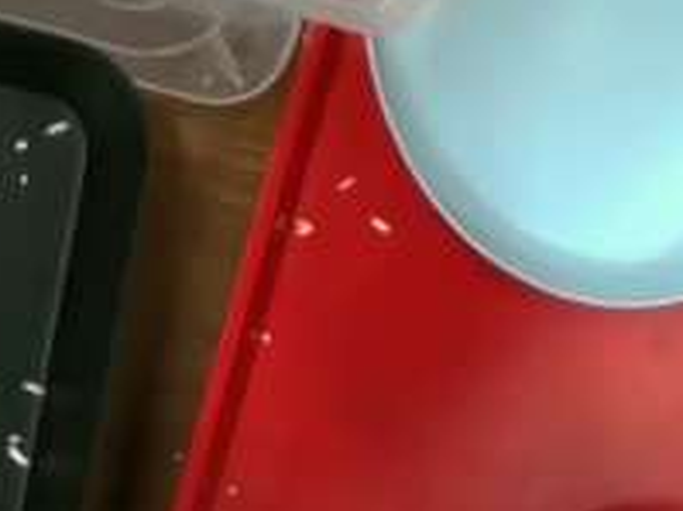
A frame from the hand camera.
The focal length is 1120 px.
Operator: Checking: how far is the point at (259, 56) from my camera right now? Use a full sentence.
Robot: From where the picture was taken, the point at (259, 56) is about 312 mm away.
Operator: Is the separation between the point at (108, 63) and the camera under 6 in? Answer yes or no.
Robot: no
